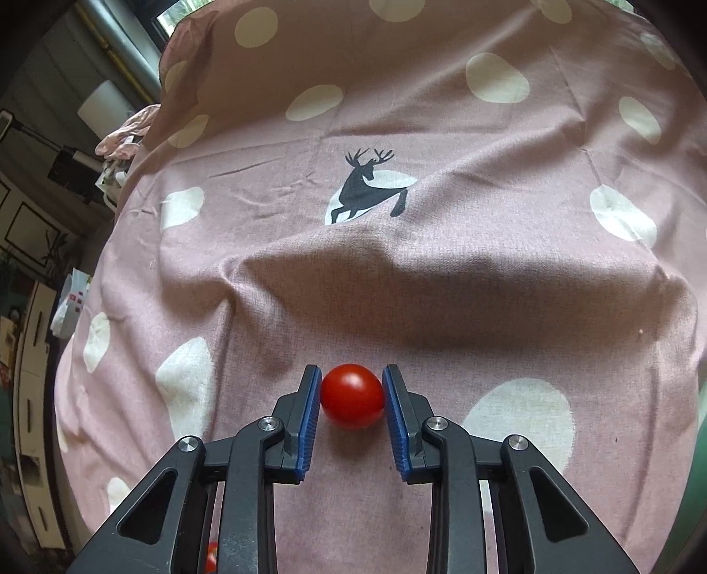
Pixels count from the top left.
Question: What is the direct line distance between the spot at pixel (358, 123) and the spot at pixel (290, 368) (cm)? Roughly is fine. Digits only.
Answer: 21

Question: Judge whether the smooth round tomato seen at (351, 396) lies more than 5.5 cm away from the camera. True or false?
Answer: true

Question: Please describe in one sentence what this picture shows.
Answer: A dark two-jawed gripper with blue inner pads is positioned around a small, round red object resembling a cherry tomato, above a pink cloth with pale spots and a dark deer silhouette, with part of a room visible at the left.

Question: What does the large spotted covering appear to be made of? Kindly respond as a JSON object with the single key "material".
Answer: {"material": "woven fabric"}

Question: Distance to the spot at pixel (473, 100) exceeds distance to the spot at pixel (290, 368) by how much (cm)? Roughly is fine. Digits only.
Answer: 3

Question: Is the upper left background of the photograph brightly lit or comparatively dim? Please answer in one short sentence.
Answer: The upper left background is comparatively dim, apart from a small bright area resembling a window.

